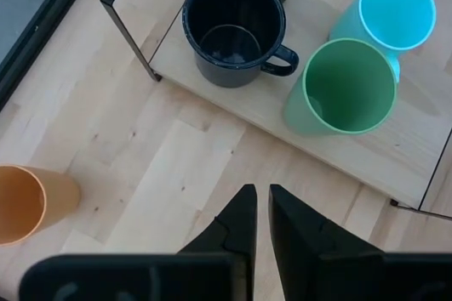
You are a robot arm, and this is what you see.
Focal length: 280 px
sideways + vertical offset from gripper axis to the orange cup near column 8, row 203
[meters]
=> left 0.269, down 0.106
Is the orange cup near column 8, row 203 beyond where the jaws end up after a 0.3 m advance along their pointing direction? True or false?
=> False
